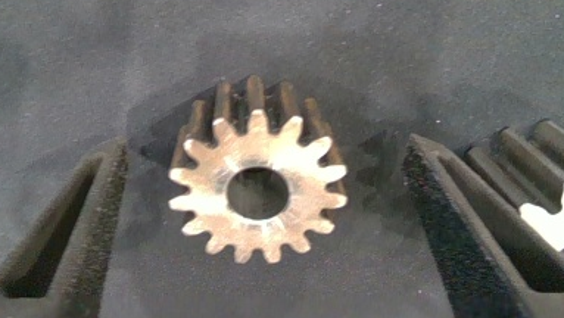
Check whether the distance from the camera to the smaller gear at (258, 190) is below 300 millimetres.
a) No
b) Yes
b) Yes
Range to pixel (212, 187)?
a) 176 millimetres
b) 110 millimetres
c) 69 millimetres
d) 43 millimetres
b) 110 millimetres
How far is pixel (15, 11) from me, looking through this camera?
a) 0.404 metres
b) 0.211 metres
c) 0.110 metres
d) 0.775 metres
c) 0.110 metres
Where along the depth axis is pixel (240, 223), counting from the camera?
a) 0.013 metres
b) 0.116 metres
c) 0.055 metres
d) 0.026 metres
b) 0.116 metres
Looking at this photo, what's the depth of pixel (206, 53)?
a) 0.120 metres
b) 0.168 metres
a) 0.120 metres
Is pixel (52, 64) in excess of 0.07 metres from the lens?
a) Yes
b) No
a) Yes
